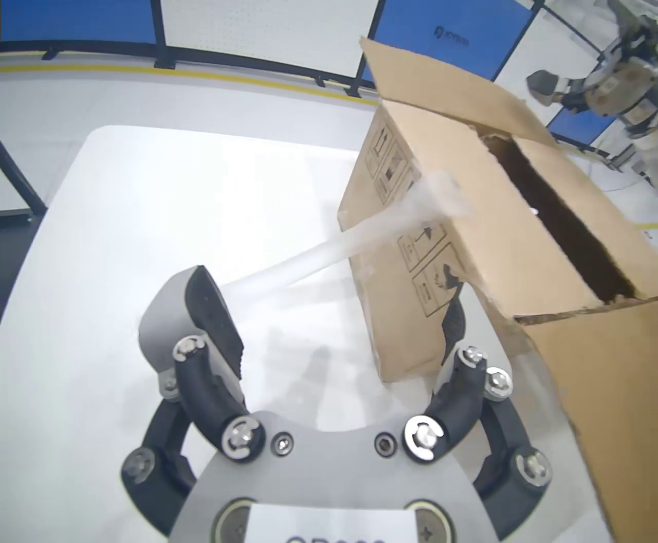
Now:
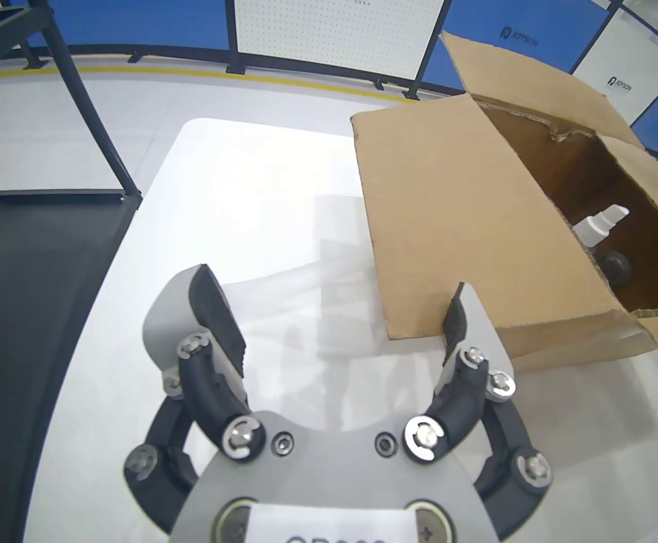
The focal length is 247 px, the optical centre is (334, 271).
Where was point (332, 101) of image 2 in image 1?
[273, 98]
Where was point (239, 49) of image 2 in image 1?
[168, 43]
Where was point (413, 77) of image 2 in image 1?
[353, 74]
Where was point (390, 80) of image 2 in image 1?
[331, 77]
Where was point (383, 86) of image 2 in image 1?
[325, 83]
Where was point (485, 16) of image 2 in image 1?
[418, 14]
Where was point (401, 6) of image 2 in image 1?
[336, 3]
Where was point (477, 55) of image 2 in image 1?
[394, 61]
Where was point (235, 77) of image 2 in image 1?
[164, 73]
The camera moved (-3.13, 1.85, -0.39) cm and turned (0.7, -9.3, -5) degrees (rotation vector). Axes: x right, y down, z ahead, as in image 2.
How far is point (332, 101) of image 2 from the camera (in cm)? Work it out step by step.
Same point in image 1: (273, 98)
Lens distortion: small
Without the rotation = (273, 98) rotated by (-0.7, 9.3, 5) degrees = (329, 103)
Disparity in x = 329 - 332 = -3 px, too small to triangulate
Depth by eye: about 181.6 cm
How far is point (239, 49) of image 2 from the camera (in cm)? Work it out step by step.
Same point in image 1: (168, 43)
Lens distortion: too large to triangulate
Depth by eye: about 175.3 cm
